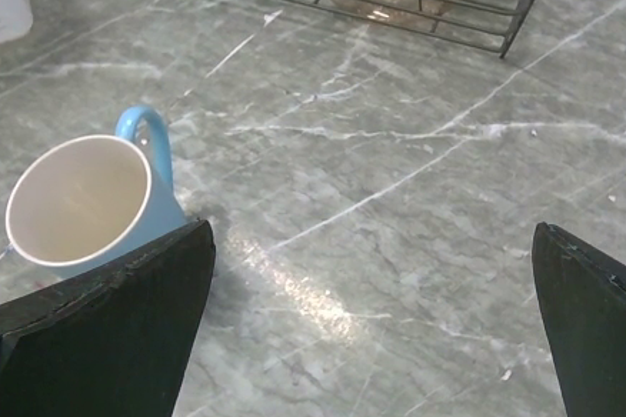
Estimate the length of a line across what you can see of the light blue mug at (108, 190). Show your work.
Actual size ≈ 11.1 cm
Endpoints: (10, 239), (170, 160)
Size in the image = √((170 − 10)² + (239 − 160)²) = 178 px
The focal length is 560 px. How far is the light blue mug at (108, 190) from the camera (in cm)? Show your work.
Depth = focal length × actual size ÷ size in the image = 560 × 11.1 ÷ 178 = 34.9 cm
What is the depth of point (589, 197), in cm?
41.4
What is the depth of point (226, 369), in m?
0.36
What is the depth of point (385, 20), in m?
0.50
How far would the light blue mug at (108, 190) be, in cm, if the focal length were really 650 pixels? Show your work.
Depth = focal length × actual size ÷ size in the image = 650 × 11.1 ÷ 178 = 40.5 cm
